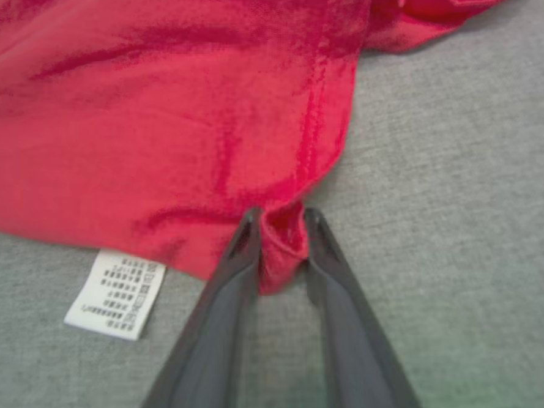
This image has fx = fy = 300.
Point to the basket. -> Can't see any basket.
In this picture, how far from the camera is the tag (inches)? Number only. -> 3.7
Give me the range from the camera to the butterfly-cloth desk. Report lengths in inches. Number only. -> Butterfly-cloth desk not visible.
